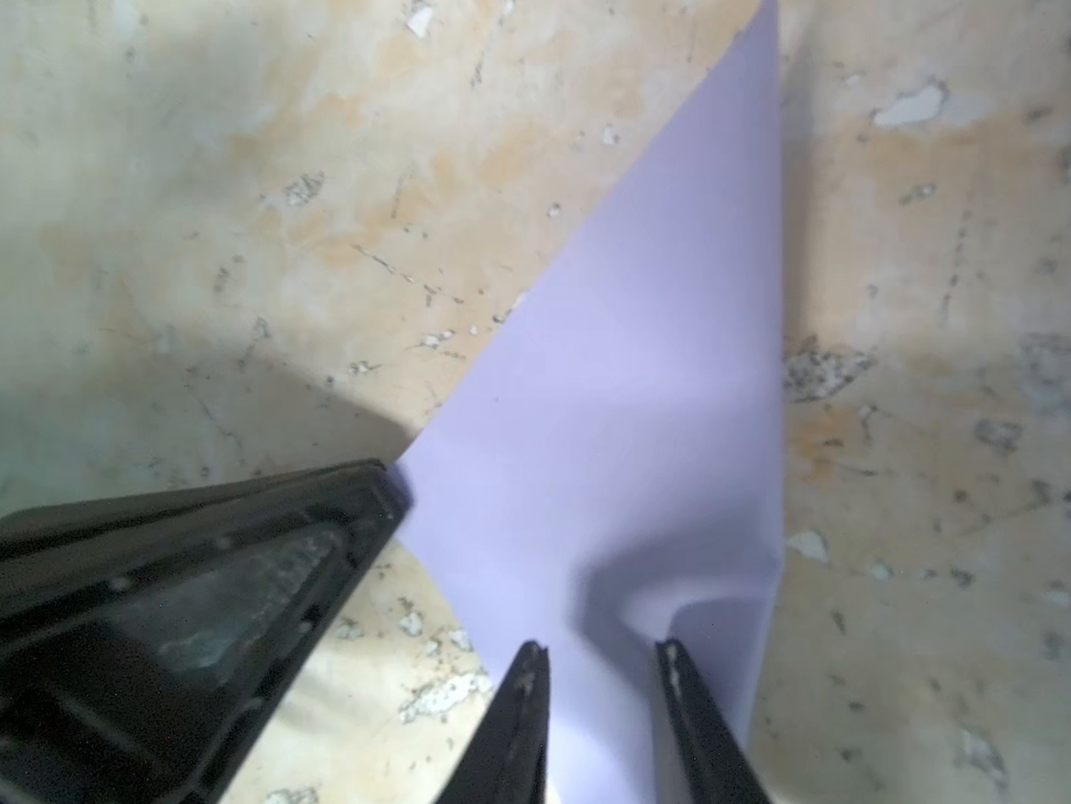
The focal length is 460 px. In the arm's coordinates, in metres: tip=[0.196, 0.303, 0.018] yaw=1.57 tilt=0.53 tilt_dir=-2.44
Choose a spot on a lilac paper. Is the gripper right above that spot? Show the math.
Lilac paper: at (592, 472)
Going straight down, the gripper lands at: (609, 635)
Offset right in the image ≈ -0.004 m
Offset up in the image ≈ 0.035 m
Image right, in the arm's axes = (cos(yaw), sin(yaw)) = (cos(1.57), sin(1.57)) = (0.001, 1.000)
Image up, in the arm's axes = (-sin(yaw), cos(yaw)) = (-1.000, 0.001)
Move = offset right × image right + offset up × image up = -0.004 × (0.001, 1.000) + 0.035 × (-1.000, 0.001) = (-0.035, -0.004) m
Target = tip + move = (0.196, 0.303) + (-0.035, -0.004) = (0.161, 0.299) m
Length of the move = √((-0.035)² + (-0.004)²) = 0.035 m
Lined up (within 0.02 m)? 0.035 ≥ 0.02, so no
